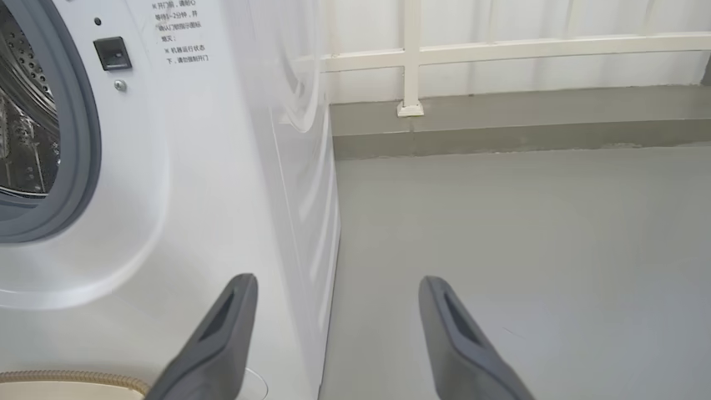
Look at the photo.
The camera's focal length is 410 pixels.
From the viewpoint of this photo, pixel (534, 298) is 64.2 cm away.
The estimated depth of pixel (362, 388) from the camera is 53.2 cm.
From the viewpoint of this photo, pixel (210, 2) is 23.9 cm away.
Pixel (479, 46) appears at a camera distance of 98.0 cm.
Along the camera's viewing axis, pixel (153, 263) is 35.4 cm out.
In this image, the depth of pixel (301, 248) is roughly 43.0 cm.
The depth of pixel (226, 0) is 24.4 cm.
